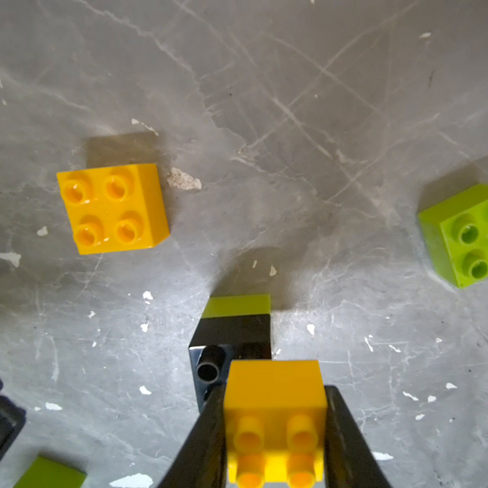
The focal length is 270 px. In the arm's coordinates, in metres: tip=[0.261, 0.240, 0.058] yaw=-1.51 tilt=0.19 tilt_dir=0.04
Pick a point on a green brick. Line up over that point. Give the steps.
Green brick: pixel (471, 227)
Where the gripper would land: (273, 401)
Gap right in the image ≈ 0.082 m
Gap up in the image ≈ 0.051 m
Image right, in the arm's axes = (cos(yaw), sin(yaw)) = (cos(-1.51), sin(-1.51)) = (0.061, -0.998)
Image up, in the arm's axes = (-sin(yaw), cos(yaw)) = (0.998, 0.061)
Move = gap right × image right + gap up × image up = 0.082 × (0.061, -0.998) + 0.051 × (0.998, 0.061) = (0.056, -0.079) m
New position = tip + move = (0.261, 0.240) + (0.056, -0.079) = (0.317, 0.161) m
Distance to move = √(0.056² + (-0.079)²) = 0.097 m
Already lined up (within 0.02 m)? 0.097 ≥ 0.02, so no
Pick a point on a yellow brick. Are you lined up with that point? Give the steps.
Yellow brick: pixel (114, 202)
Where the gripper would land: (273, 401)
Gap right in the image ≈ -0.063 m
Gap up in the image ≈ 0.060 m
Image right, in the arm's axes = (cos(yaw), sin(yaw)) = (cos(-1.51), sin(-1.51)) = (0.061, -0.998)
Image up, in the arm's axes = (-sin(yaw), cos(yaw)) = (0.998, 0.061)
Move = gap right × image right + gap up × image up = -0.063 × (0.061, -0.998) + 0.060 × (0.998, 0.061) = (0.056, 0.067) m
New position = tip + move = (0.261, 0.240) + (0.056, 0.067) = (0.317, 0.307) m
Distance to move = √(0.056² + 0.067²) = 0.087 m
Lined up (within 0.02 m)? 0.087 ≥ 0.02, so no
